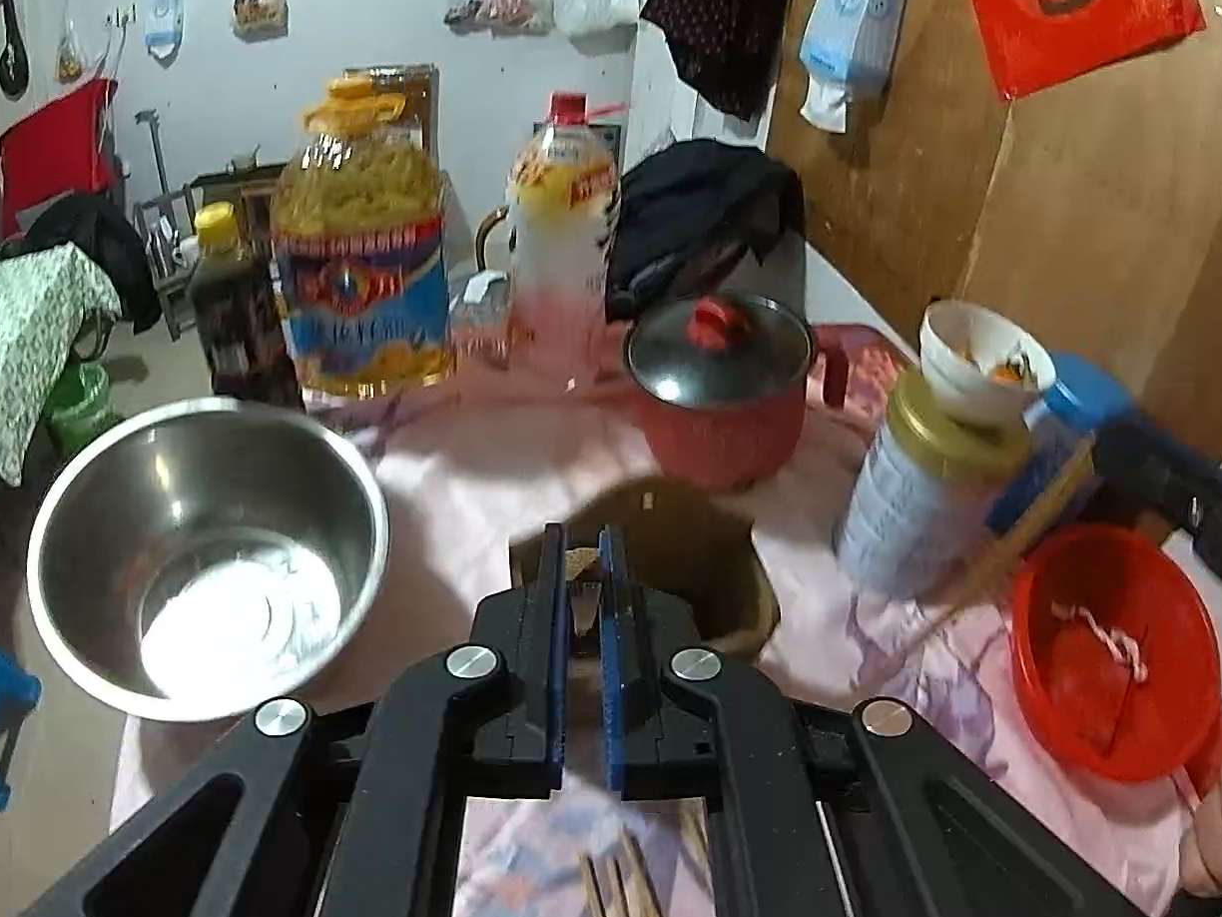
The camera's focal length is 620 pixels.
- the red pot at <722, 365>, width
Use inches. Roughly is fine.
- approximately 6 inches
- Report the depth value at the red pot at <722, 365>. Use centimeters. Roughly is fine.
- approximately 50 centimeters
